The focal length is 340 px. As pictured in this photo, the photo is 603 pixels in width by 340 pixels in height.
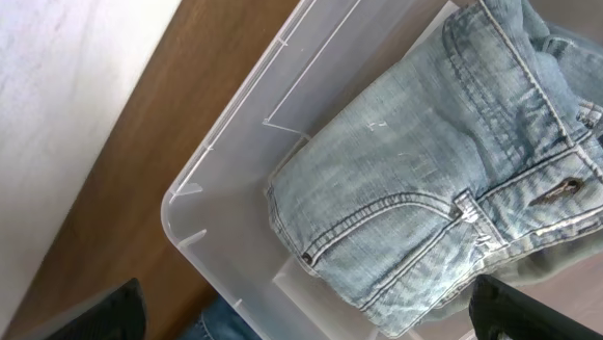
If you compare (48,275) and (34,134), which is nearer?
(34,134)

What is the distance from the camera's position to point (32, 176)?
0.385 metres

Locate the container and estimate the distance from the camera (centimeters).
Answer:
(221,195), 28.2 centimeters

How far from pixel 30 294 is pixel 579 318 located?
0.716 m

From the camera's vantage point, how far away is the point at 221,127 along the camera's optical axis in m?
0.215

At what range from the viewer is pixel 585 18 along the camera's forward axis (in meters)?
0.248

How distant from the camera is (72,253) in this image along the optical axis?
488 millimetres

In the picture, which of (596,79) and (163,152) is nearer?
(596,79)

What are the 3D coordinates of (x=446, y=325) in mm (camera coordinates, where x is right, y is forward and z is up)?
(137, 309, -146)

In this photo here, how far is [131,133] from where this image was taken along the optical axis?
419mm

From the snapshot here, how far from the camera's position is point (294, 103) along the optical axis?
0.279 m

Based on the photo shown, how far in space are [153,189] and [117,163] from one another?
2.47 inches

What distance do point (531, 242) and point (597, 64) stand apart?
12.5 centimetres

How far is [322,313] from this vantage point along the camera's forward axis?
351 millimetres

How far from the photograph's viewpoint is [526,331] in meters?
0.070

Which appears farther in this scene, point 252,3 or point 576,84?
point 252,3

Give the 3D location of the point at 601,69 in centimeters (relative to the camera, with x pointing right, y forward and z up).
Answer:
(19.9, 21.7, 6.7)

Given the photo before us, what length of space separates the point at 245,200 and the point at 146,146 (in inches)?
6.84

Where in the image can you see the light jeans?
(445, 185)
